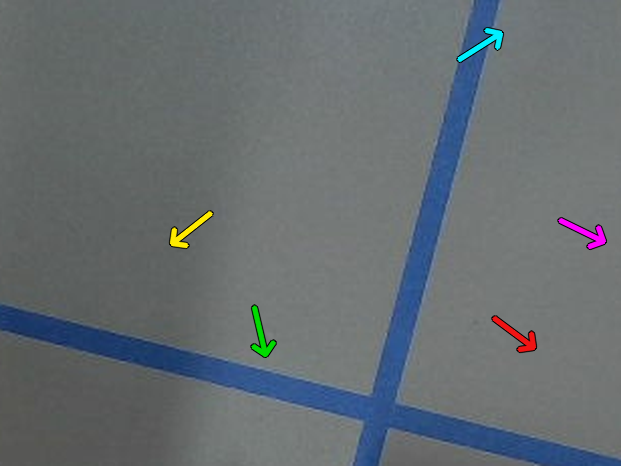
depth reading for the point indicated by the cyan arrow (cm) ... 37
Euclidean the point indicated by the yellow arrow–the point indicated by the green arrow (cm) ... 6
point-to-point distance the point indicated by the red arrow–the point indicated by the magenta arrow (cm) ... 5
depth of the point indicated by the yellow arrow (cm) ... 37
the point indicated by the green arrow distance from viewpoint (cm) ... 37
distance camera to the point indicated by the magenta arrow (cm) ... 37
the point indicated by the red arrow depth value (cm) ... 37
